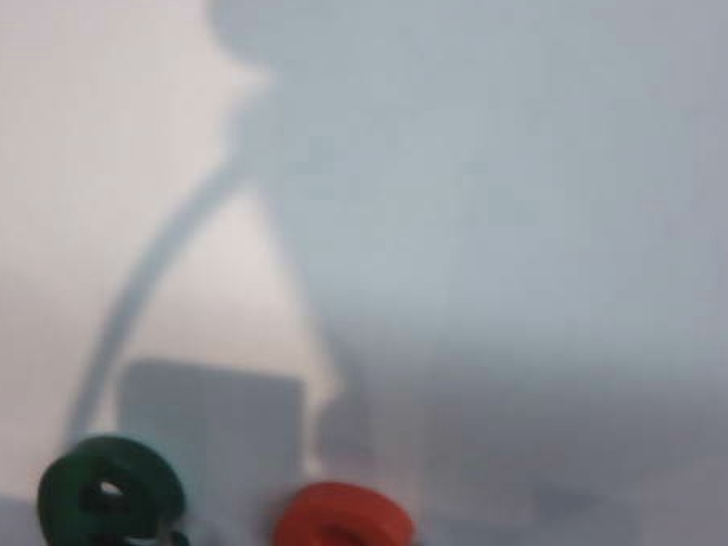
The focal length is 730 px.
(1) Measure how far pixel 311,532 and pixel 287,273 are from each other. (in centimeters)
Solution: I'd say 3.6 cm.
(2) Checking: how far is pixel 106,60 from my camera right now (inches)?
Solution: Depth: 3.8 in.
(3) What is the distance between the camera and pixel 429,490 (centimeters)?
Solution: Roughly 9.9 cm from the viewpoint.
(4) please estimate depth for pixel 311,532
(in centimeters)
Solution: Somewhere near 10.1 cm.
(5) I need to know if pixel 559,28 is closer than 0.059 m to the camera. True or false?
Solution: False
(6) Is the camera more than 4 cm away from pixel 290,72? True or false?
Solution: True
